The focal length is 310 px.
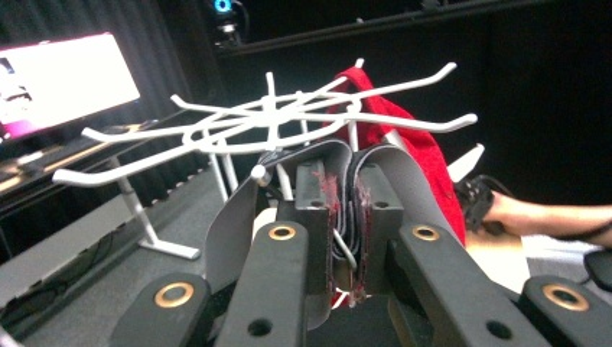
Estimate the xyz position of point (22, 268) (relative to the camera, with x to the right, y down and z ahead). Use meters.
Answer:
(-1.256, 0.416, 1.378)

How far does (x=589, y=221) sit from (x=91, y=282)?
2.137 metres

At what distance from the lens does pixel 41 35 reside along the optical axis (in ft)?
5.766

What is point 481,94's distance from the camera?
3.820 ft

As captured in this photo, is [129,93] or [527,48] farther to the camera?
[129,93]

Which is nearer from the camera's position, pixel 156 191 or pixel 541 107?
pixel 541 107

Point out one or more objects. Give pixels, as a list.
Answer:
- fabric (347, 195)

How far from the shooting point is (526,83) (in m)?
1.084

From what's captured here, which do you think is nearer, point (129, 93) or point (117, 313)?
point (117, 313)

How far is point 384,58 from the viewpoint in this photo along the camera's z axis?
4.088 feet

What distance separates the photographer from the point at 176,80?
2542 mm

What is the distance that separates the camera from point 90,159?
114.5cm

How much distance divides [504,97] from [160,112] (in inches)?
90.69

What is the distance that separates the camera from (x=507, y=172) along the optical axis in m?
1.255

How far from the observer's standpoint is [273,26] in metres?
1.532

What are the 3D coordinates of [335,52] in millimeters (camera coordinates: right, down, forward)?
(123, -508, 1311)

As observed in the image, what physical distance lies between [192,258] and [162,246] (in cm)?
26.3

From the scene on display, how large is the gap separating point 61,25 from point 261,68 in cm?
133.1
